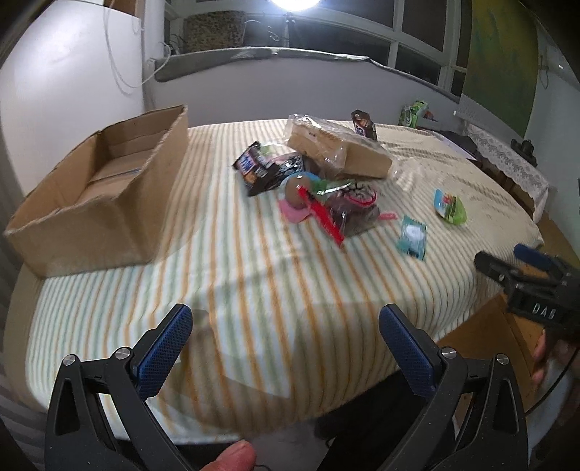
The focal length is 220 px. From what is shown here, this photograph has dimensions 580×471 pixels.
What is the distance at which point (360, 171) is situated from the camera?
0.207 m

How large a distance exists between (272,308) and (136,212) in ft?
0.329

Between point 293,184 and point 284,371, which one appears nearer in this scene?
point 284,371

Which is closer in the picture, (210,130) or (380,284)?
(380,284)

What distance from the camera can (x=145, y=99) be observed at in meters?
0.546

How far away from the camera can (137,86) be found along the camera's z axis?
466 millimetres

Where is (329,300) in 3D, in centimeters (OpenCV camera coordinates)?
(2.6, 3.6, 12.9)

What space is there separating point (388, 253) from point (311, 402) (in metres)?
0.119

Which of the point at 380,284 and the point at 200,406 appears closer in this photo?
the point at 200,406

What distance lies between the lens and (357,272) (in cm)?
14.5

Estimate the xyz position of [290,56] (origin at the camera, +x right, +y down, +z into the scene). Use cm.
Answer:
(1.7, -65.3, 59.0)

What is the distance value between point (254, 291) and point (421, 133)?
1.887ft

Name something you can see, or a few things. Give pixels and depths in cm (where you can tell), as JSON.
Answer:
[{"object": "clear-wrapped tan block", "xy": [337, 149]}, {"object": "cardboard box", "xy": [98, 196]}, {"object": "striped cloth", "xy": [254, 290], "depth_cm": 13.1}]

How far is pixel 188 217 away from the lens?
175 millimetres

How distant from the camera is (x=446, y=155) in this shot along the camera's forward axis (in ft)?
1.181

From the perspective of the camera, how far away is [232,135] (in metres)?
0.321

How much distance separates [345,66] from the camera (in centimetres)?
64.7

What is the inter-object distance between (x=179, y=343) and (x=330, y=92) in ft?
3.019
